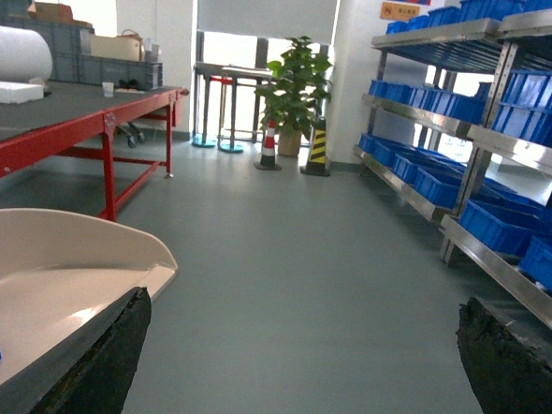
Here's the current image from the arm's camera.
(1) How far back from the lens is the surface at (78,275)? (Unit: millimeters) Digits only.
Solution: 332
(2) How far back from the lens is the surface at (504,220)? (Unit: millimeters) Digits only.
Solution: 2261
(3) How far back from the lens is the surface at (475,204)? (Unit: millimeters) Digits only.
Solution: 2119
(4) How far back from the lens is the surface at (85,263)? (Unit: millimeters) Digits only.
Solution: 342
(5) How far back from the lens is the surface at (138,258)? (Unit: millimeters) Digits only.
Solution: 342
(6) How far back from the lens is the surface at (42,283)? (Unit: millimeters) Digits only.
Solution: 320
